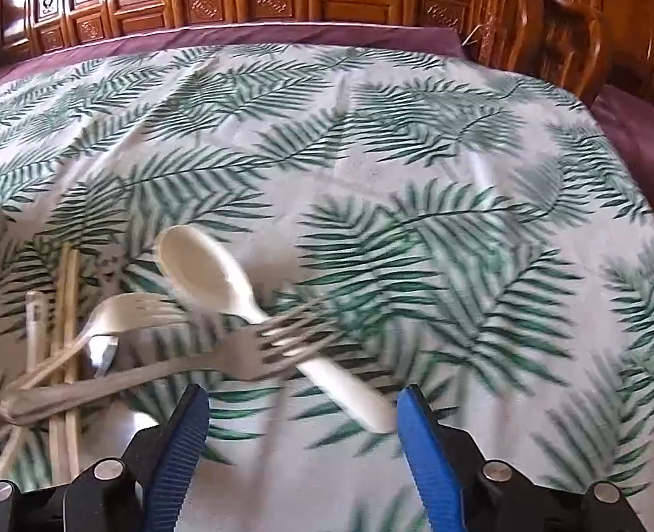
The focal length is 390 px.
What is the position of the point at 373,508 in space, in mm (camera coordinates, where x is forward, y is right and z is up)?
(136, 20, -97)

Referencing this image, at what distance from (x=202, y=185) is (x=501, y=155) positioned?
0.243m

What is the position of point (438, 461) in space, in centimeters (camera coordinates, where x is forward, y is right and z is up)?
(8.0, 2.6, -4.4)

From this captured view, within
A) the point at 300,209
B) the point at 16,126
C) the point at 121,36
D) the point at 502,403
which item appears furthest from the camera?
the point at 121,36

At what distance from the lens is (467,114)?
35.1 centimetres

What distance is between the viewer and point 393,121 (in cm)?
33.1

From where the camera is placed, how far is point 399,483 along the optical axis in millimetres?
143

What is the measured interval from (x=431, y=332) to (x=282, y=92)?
291mm

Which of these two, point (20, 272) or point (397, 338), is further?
point (20, 272)

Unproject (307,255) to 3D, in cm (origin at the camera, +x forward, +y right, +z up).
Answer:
(22.4, -1.1, 0.6)

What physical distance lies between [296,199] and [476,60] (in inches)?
30.01

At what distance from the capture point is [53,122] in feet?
1.217

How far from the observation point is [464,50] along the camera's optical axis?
80.9 centimetres

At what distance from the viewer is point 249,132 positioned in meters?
0.314

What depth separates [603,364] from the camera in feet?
0.584

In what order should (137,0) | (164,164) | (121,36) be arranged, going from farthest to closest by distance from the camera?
1. (121,36)
2. (137,0)
3. (164,164)

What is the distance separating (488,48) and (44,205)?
2.702 ft

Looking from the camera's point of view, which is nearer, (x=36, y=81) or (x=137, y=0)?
(x=36, y=81)

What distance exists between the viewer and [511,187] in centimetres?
27.6

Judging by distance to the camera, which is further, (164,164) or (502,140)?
(502,140)

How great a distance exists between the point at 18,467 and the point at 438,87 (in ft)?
1.591

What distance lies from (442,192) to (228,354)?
7.13 inches

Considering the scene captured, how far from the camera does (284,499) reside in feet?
0.453
